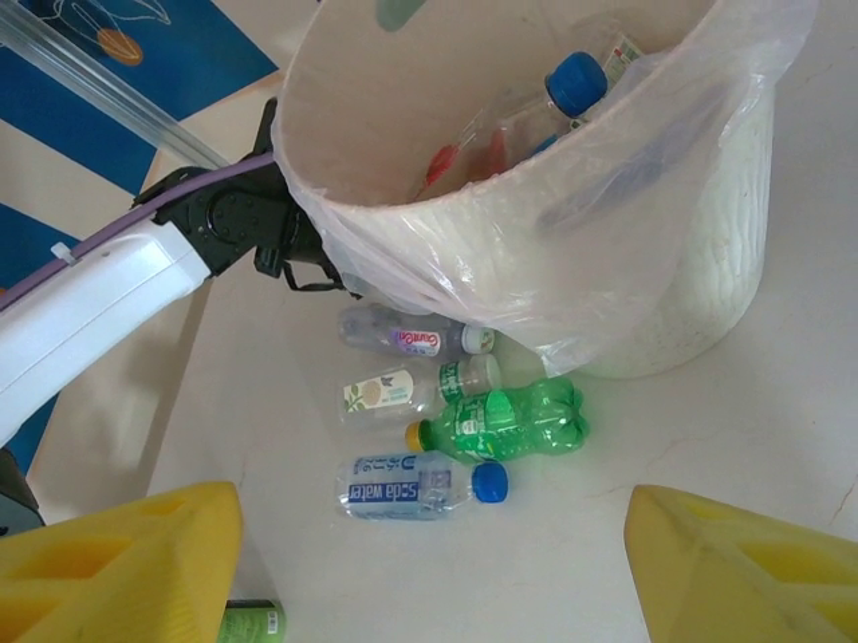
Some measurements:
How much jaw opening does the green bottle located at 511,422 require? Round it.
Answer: I'd put it at 2 inches.
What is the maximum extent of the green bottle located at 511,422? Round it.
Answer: About 6 inches.
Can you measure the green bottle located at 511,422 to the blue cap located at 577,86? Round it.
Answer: Close to 10 inches.
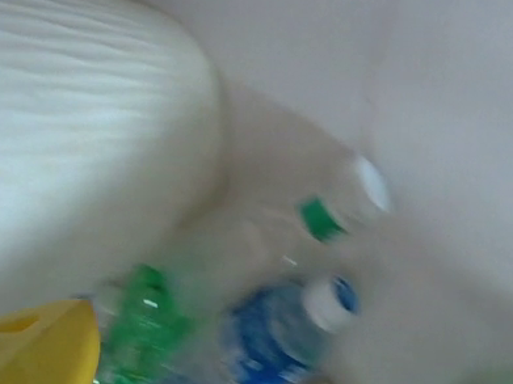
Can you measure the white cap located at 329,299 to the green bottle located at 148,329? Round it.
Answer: Close to 6 inches.
